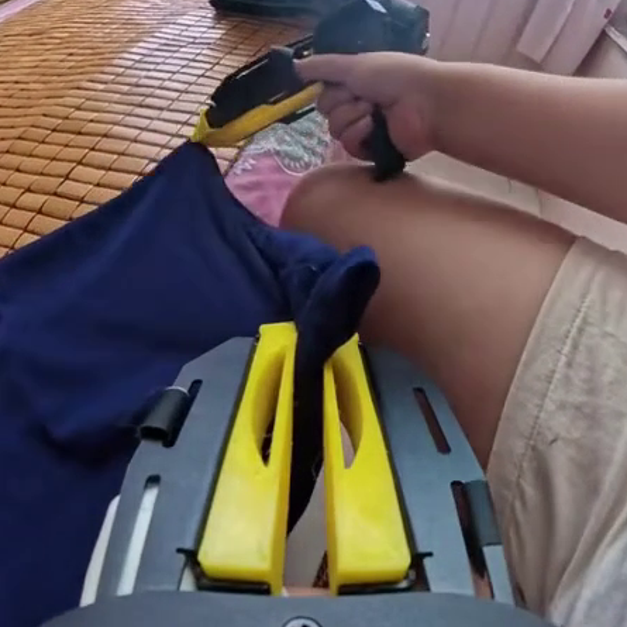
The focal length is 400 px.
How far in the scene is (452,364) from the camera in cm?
23.6

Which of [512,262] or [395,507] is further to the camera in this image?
[512,262]

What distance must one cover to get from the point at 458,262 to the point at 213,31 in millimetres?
672

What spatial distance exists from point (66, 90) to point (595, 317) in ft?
2.268

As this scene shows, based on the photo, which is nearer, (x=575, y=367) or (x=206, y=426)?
(x=206, y=426)

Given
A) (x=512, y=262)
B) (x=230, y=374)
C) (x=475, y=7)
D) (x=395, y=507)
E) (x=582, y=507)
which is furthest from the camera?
(x=475, y=7)

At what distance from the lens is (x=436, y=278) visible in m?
0.249

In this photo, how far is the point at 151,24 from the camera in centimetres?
62.5

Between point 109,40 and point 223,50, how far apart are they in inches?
9.47

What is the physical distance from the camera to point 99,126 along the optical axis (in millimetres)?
432

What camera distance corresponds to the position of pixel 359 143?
0.280 metres

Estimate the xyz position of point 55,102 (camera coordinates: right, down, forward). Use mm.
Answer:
(-374, -309, 459)

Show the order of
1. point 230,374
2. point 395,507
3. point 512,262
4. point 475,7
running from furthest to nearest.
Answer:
1. point 475,7
2. point 512,262
3. point 230,374
4. point 395,507

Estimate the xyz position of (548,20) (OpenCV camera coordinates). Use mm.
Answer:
(889, -1122, 1107)

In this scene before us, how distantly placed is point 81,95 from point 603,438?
69.4 centimetres

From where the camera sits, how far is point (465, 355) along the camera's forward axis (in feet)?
0.758

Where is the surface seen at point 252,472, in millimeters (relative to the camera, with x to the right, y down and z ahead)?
(-12, 32, 75)

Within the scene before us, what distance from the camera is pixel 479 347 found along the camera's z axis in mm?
225

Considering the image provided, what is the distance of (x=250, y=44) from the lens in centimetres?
59.0

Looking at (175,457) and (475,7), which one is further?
(475,7)

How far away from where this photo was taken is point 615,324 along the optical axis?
18.9cm

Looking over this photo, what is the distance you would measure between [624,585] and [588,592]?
0.85 inches

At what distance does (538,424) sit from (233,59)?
0.639 metres
